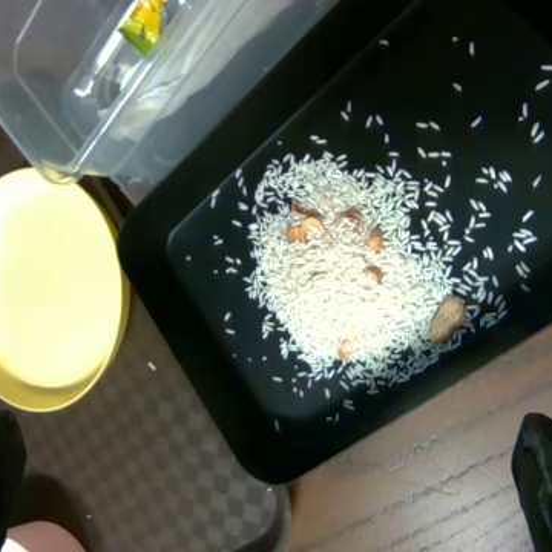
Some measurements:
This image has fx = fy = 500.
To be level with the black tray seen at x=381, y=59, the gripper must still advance 23.8 cm.
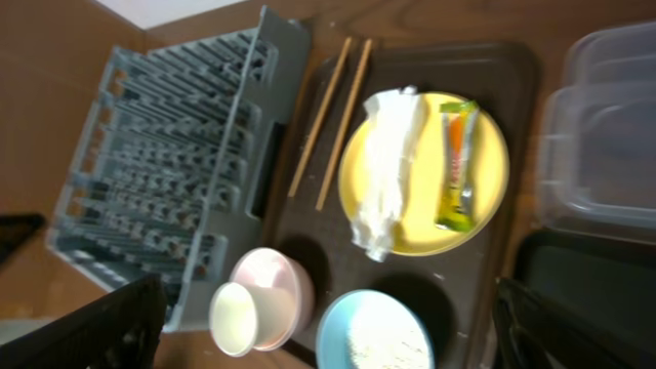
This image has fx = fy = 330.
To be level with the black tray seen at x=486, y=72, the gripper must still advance 31.9 cm.
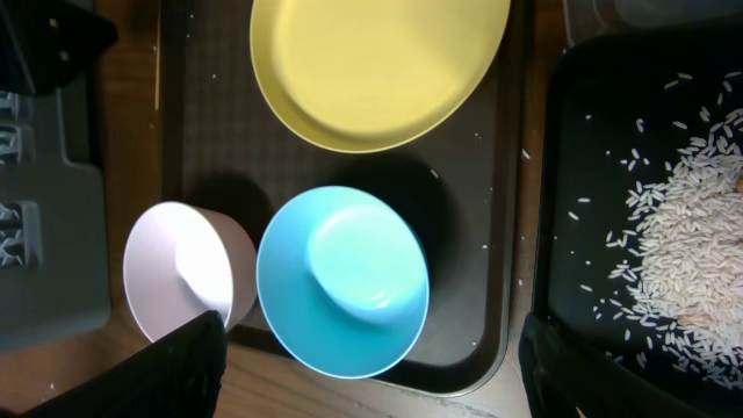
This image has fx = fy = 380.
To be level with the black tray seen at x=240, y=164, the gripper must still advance 23.3 cm.
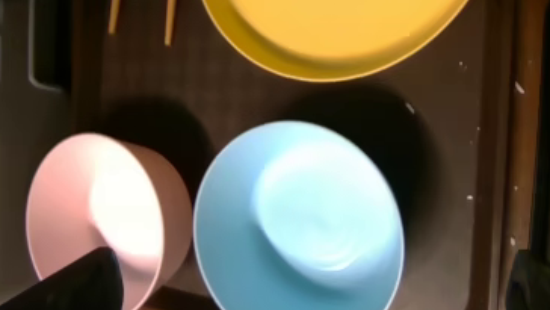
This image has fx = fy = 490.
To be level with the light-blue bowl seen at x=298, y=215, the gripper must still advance 17.5 cm.
